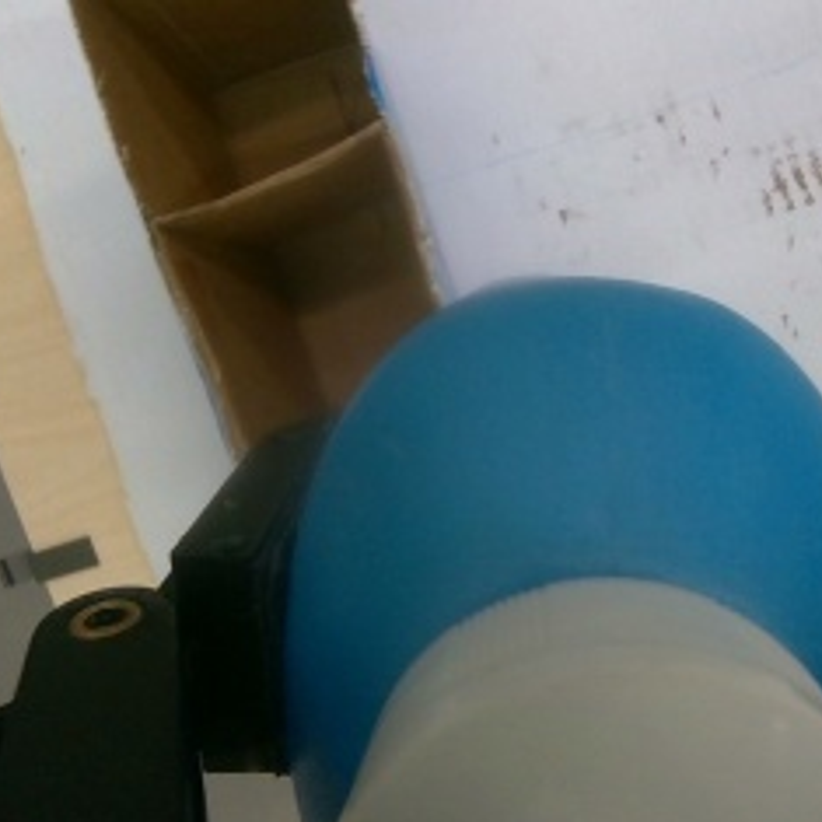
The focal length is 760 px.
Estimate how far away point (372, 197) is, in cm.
40.6
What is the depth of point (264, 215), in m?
0.333
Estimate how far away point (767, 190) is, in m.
0.435
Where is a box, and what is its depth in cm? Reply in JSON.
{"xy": [236, 92], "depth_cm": 43.1}
